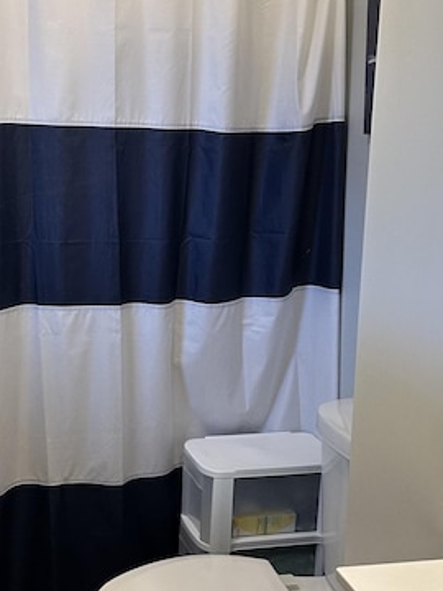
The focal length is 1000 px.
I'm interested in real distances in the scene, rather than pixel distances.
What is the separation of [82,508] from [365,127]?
1206mm

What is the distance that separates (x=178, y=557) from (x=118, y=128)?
42.0 inches

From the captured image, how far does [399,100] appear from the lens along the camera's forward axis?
5.41 feet

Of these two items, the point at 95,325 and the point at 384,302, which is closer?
the point at 384,302

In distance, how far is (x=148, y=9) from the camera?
7.91 feet

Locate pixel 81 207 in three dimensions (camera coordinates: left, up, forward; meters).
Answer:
(0.35, 0.22, 2.44)

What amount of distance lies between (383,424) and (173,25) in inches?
47.6

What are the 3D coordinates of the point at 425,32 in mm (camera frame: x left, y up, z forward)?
(-321, 415, 1579)

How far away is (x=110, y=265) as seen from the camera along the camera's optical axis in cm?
248

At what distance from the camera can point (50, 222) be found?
2.42 m

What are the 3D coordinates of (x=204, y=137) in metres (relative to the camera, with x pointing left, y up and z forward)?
(0.04, 0.40, 2.51)

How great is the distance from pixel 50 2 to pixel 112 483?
1210 mm

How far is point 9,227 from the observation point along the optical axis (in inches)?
94.8

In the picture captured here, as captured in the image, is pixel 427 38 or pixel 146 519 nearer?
pixel 427 38

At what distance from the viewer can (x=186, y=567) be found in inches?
88.5

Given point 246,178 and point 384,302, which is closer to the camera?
point 384,302

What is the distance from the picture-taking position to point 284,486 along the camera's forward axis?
2526 millimetres

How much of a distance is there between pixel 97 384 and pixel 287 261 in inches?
23.2

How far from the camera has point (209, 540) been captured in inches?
96.5

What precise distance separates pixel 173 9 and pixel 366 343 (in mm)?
1100

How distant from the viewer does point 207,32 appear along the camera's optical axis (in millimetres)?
2464
